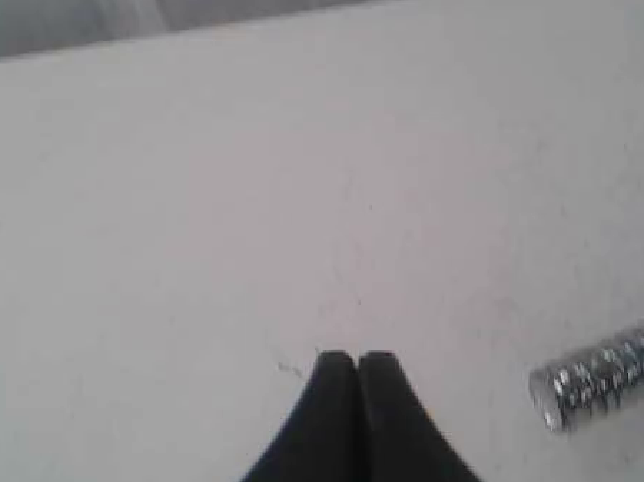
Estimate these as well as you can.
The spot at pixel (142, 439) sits 320mm from the camera.
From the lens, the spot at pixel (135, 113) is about 568mm away.
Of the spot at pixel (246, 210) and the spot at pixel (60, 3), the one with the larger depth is the spot at pixel (60, 3).
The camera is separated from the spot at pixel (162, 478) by 304mm.
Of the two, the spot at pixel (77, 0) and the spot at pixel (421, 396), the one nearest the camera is the spot at pixel (421, 396).
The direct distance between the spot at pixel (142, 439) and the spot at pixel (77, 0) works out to 546mm.
